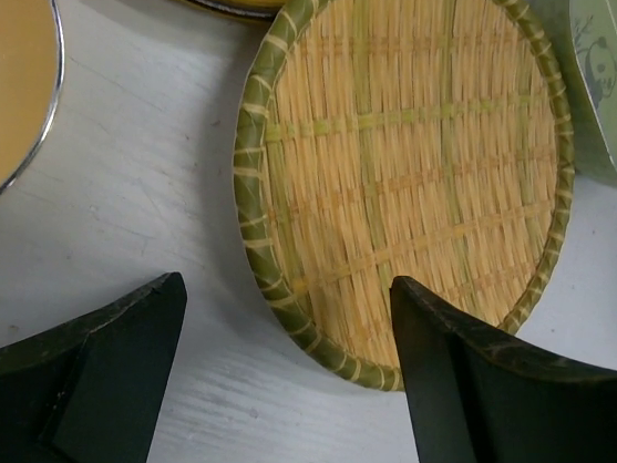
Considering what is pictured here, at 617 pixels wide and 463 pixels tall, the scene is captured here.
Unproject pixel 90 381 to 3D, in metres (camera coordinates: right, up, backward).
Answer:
(-0.043, -0.030, -0.084)

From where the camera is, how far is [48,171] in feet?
0.428

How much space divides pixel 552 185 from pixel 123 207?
197 millimetres

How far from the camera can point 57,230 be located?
5.20 inches

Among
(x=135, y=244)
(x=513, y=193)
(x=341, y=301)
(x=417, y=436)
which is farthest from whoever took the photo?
(x=513, y=193)

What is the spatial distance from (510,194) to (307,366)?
12.6 cm

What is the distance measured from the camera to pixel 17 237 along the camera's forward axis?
0.127 meters

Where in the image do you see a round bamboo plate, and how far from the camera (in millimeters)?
[409, 165], 184 millimeters

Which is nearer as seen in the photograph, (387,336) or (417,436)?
(417,436)

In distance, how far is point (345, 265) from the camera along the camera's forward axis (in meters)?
0.165

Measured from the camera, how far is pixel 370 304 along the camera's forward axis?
17.2 centimetres

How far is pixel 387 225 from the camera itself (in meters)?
0.178

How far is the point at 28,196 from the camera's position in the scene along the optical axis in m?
0.128

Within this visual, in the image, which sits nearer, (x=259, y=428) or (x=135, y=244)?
(x=135, y=244)

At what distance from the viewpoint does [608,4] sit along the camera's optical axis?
26.8 cm

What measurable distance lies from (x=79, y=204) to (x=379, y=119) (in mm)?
112

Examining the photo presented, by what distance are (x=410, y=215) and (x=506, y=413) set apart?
4.96 inches

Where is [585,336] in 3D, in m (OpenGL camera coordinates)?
(0.173, -0.066, -0.272)
